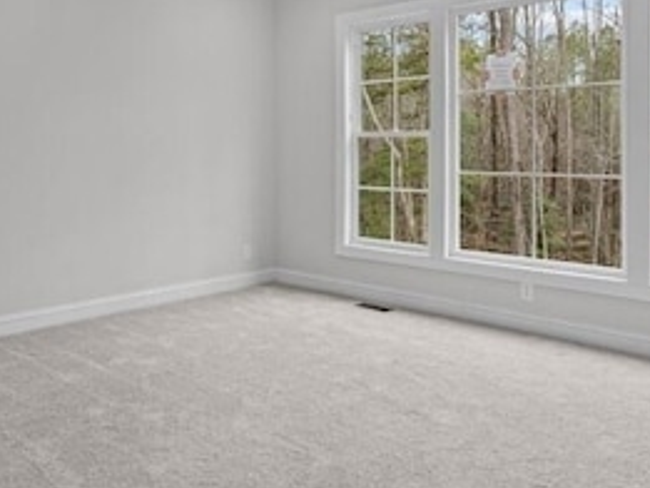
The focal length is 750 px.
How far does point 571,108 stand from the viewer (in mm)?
4754

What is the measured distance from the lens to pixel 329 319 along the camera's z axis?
5.01 metres

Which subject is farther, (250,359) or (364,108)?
(364,108)

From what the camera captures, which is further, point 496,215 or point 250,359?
point 496,215

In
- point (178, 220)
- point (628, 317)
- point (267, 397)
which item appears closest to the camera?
point (267, 397)

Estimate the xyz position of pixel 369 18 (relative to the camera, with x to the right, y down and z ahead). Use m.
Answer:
(0.31, -1.67, 5.41)

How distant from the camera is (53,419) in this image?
3161 mm

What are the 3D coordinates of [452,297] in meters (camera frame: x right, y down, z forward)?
(0.83, 0.34, 5.21)

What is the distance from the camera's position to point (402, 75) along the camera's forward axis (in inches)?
215

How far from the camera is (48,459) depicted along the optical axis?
9.11ft

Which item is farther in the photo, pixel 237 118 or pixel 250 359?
pixel 237 118

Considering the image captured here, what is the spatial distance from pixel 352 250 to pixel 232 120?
1.37 meters

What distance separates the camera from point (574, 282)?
4.65 m

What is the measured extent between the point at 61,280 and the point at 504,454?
2.97m

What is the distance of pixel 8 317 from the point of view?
4426 mm

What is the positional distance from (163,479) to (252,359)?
145 centimetres

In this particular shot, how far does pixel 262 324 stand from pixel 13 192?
176cm

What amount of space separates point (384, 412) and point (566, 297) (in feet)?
5.98

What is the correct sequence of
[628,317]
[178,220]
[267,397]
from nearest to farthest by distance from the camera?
[267,397] → [628,317] → [178,220]

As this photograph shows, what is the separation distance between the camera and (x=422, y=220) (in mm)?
5494

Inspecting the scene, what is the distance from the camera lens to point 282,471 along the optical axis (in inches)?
109

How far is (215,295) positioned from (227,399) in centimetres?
229

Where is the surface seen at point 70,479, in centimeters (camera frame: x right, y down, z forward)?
(-90, 82, 263)
